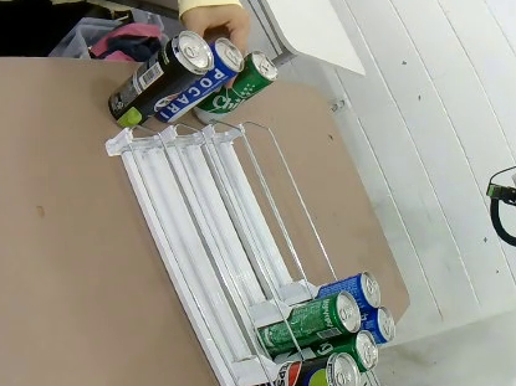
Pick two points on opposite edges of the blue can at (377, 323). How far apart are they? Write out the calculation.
Physical span ≈ 4.5 cm
Edge pixels: (373, 310), (383, 342)
Span in the image = √((383 − 373)² + (342 − 310)²) = 34 px
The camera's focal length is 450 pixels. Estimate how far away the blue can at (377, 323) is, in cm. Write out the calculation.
Depth = focal length × physical span ÷ span in the image = 450 × 4.5 ÷ 34 = 59.6 cm
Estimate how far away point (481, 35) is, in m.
1.646
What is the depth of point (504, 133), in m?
1.728
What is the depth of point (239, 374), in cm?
51.5
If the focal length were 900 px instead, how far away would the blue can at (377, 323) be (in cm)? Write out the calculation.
Depth = focal length × physical span ÷ span in the image = 900 × 4.5 ÷ 34 = 119.1 cm
